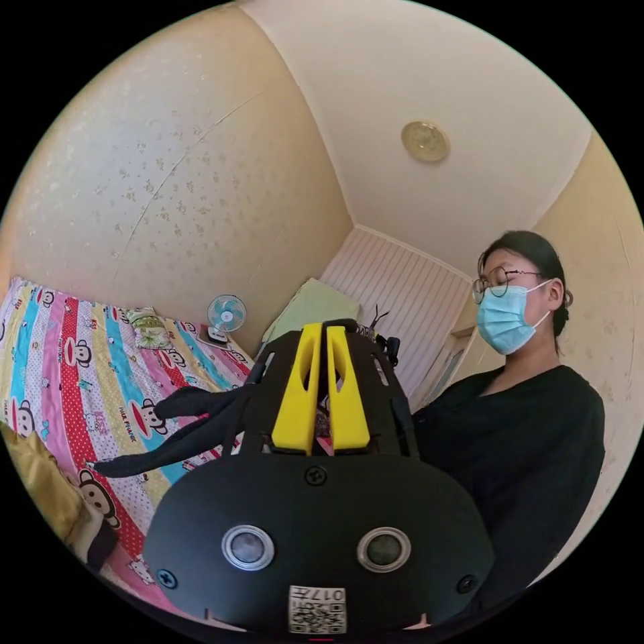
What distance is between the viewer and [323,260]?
9.050 feet

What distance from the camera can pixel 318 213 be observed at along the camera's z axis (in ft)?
6.943

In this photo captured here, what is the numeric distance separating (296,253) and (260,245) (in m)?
0.583

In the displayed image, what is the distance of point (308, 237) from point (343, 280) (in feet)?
2.826

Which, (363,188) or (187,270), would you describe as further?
(363,188)

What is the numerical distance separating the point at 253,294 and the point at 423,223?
7.278 ft

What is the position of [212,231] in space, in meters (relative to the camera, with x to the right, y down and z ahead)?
(-0.912, -0.773, 1.241)

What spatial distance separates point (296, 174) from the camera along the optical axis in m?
1.527

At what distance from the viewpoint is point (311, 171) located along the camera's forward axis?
1638mm

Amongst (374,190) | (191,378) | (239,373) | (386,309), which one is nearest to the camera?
(191,378)

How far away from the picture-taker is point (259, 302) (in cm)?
213.5

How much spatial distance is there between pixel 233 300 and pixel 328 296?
131.5cm

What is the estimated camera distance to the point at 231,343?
66.66 inches

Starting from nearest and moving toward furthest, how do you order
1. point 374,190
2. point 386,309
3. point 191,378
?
point 191,378 < point 374,190 < point 386,309

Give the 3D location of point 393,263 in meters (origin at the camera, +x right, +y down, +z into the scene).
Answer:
(1.027, -0.981, 2.665)

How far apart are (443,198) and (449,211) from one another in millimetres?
171

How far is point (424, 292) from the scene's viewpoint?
250.1 cm

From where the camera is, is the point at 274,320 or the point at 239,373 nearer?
the point at 239,373

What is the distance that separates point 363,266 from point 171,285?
8.128 feet

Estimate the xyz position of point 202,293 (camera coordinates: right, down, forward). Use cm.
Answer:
(-109.7, -30.7, 145.5)

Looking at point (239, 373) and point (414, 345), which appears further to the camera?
point (414, 345)

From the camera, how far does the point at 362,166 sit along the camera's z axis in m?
1.608

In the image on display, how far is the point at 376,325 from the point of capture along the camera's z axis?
2551 mm
